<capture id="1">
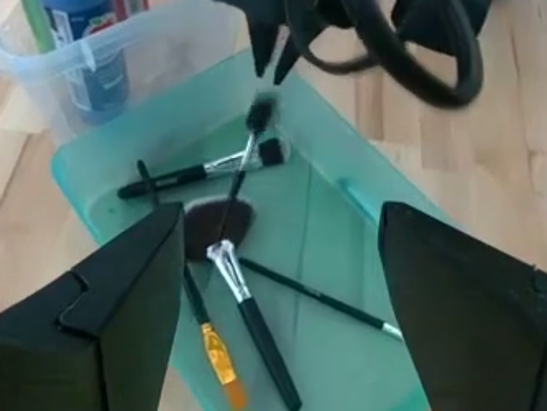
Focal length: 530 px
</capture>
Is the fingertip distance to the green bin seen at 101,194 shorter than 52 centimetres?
Yes.

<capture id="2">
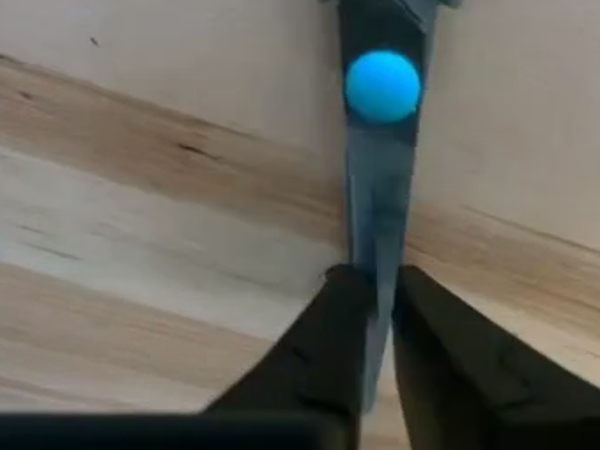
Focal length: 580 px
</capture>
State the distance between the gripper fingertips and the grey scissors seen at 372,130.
About 3.3 centimetres.

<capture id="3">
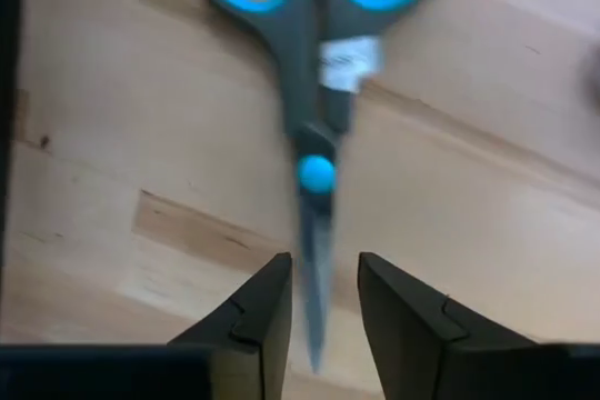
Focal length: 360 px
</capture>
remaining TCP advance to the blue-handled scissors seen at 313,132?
About 1.0 centimetres.

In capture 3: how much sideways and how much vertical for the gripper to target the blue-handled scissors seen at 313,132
Left by 0.4 centimetres, up by 3.9 centimetres.

